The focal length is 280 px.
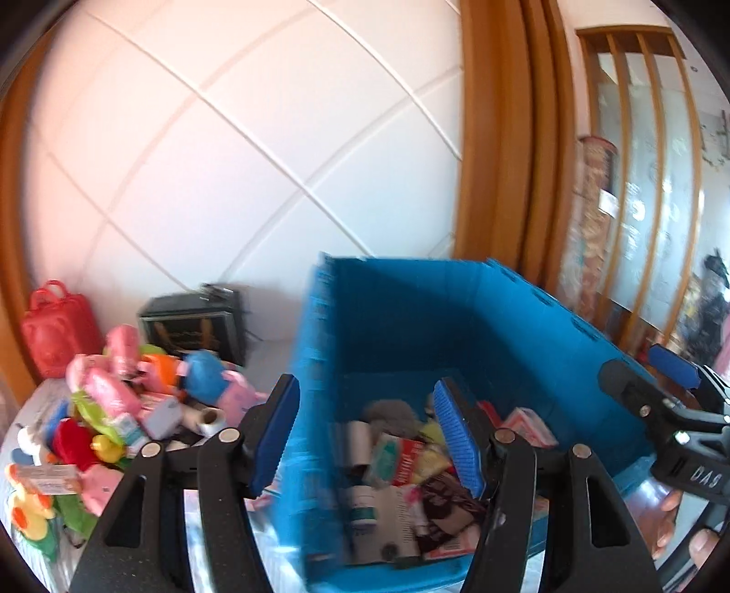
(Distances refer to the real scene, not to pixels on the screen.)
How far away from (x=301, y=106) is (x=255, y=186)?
23.4 centimetres

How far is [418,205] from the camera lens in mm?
749

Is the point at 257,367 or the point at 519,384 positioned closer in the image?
the point at 519,384

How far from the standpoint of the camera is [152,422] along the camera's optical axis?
1.105 ft

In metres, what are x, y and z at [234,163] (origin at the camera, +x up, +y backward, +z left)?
(0.350, -0.563, 0.315)

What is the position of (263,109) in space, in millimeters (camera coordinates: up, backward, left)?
(482, -524, 245)

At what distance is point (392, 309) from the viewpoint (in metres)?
0.608

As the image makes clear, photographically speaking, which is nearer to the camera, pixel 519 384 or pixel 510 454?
pixel 510 454

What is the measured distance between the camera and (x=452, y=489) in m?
0.327

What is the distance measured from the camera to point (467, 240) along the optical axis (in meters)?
0.720

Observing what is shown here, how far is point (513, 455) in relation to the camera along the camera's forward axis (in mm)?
60

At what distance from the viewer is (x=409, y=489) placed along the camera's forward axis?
1.100 ft

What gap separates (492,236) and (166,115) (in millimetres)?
956

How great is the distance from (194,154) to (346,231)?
45.4 cm

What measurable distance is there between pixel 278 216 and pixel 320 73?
1.318ft

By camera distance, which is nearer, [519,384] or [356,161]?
[519,384]

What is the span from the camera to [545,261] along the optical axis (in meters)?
0.823

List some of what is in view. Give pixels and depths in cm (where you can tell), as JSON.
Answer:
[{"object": "black box", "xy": [192, 324], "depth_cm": 56.6}, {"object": "blue plastic bin", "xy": [411, 319], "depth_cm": 62.1}, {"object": "red bag", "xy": [55, 338]}]
